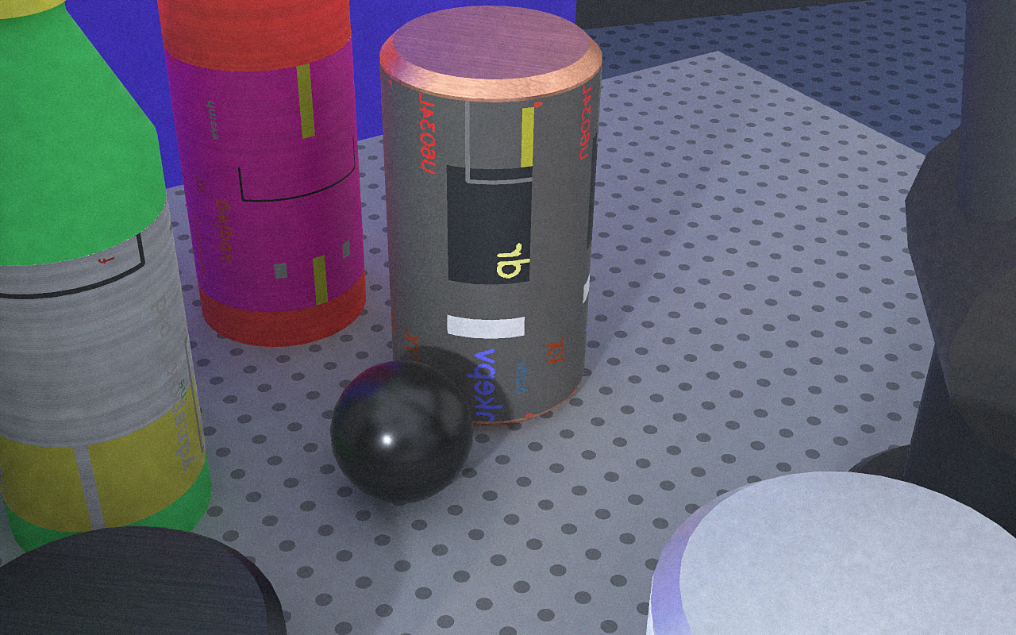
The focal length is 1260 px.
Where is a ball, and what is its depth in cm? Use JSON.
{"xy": [402, 432], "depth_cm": 35.7}
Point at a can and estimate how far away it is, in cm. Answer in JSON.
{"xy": [491, 202], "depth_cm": 36.4}
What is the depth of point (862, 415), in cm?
42.3
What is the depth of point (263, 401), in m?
0.425
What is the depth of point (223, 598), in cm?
30.3
